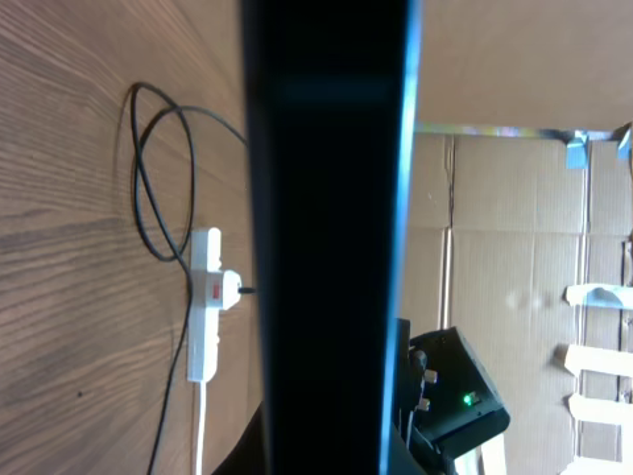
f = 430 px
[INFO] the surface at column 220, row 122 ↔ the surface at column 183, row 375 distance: 37.5 cm
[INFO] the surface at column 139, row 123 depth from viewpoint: 41.4 cm
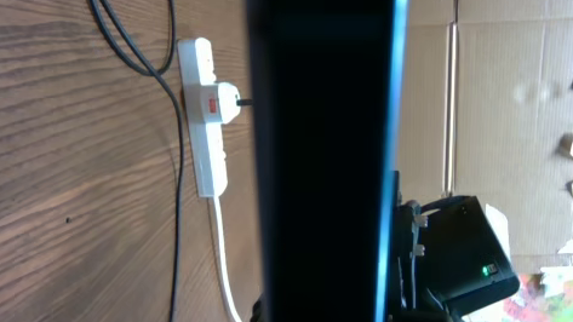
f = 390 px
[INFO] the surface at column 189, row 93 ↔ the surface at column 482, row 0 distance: 65.1 cm
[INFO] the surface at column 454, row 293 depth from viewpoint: 23.8 cm
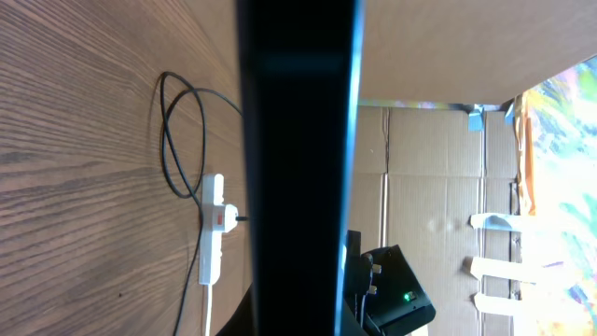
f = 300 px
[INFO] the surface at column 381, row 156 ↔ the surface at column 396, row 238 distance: 26.2 cm
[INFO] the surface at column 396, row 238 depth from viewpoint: 94.7 cm
